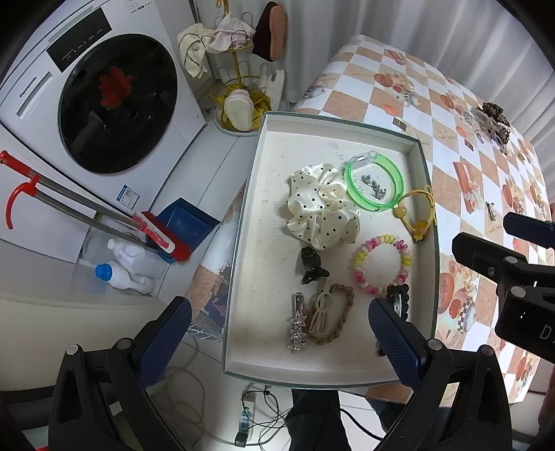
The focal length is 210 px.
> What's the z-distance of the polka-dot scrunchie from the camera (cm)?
19.4
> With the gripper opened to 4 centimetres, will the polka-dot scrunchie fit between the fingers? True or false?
False.
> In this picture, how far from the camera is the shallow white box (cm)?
22.5
